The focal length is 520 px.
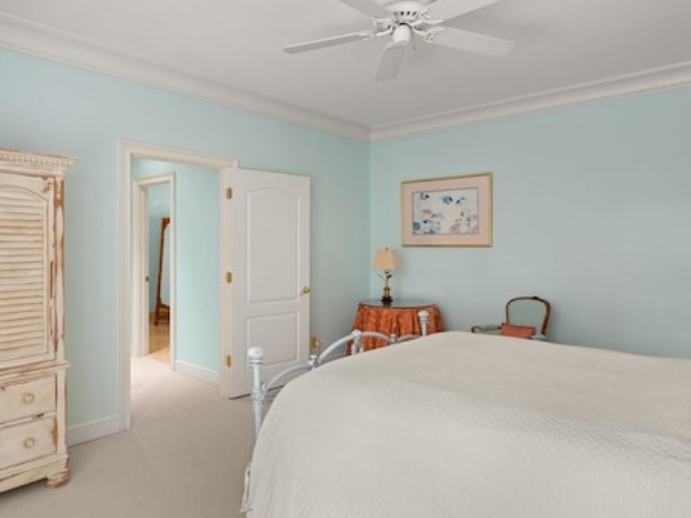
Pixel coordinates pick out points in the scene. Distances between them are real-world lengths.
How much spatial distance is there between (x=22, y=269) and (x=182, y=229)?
2653mm

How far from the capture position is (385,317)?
4644 mm

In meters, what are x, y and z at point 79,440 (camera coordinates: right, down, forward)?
(-1.72, 1.17, 3.23)

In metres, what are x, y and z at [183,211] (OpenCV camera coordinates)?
(-1.62, -0.48, 5.10)

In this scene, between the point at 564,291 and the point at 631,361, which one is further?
the point at 564,291

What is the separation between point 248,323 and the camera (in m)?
4.34

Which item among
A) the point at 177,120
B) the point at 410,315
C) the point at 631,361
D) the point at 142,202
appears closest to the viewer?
the point at 631,361

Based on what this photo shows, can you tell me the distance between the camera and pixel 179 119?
3.82 meters

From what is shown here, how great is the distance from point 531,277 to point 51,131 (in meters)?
3.83

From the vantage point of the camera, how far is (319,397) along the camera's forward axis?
74.9 inches

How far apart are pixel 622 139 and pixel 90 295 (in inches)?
159

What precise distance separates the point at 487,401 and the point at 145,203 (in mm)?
5105

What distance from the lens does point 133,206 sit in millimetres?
5764

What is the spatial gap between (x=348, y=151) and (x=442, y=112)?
1004 mm

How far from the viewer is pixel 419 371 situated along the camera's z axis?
2139 millimetres

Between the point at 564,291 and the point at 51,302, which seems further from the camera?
the point at 564,291

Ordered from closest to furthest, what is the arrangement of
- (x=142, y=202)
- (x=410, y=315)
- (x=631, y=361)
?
(x=631, y=361) → (x=410, y=315) → (x=142, y=202)

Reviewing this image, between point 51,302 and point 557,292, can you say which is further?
point 557,292

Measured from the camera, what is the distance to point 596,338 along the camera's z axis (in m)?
4.30

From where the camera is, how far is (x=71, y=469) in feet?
9.32

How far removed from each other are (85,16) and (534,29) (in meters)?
2.55

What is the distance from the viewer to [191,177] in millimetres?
5009

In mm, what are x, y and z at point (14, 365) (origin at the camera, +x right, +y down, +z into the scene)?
(-1653, 530, 2481)
